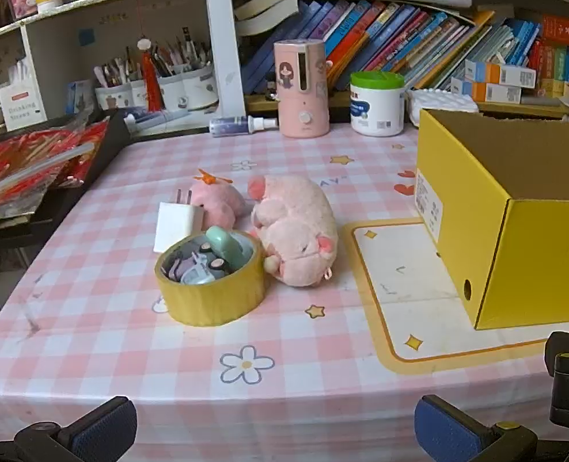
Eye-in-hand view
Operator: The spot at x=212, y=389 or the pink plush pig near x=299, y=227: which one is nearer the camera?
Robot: spot at x=212, y=389
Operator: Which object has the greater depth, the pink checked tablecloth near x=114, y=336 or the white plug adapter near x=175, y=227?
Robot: white plug adapter
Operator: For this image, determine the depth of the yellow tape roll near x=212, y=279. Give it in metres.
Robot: 0.334
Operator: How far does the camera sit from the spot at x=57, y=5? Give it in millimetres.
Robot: 707
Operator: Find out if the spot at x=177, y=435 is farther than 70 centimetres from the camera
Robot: nope
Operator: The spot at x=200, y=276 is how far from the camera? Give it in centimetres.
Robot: 33.6
